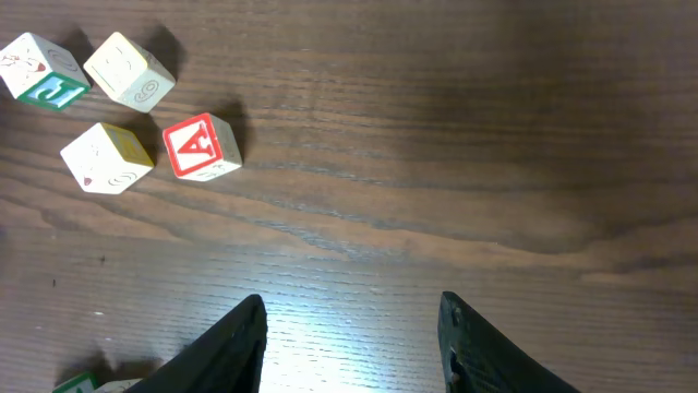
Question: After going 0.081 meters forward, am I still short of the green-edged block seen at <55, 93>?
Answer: yes

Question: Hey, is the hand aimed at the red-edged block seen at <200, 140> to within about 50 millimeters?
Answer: no

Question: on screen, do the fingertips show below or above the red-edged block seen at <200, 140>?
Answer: below

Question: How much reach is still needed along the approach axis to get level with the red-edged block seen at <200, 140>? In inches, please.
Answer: 4.7 inches

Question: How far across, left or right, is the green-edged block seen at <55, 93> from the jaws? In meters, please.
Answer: left by 0.187 meters

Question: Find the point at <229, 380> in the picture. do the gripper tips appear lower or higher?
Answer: higher

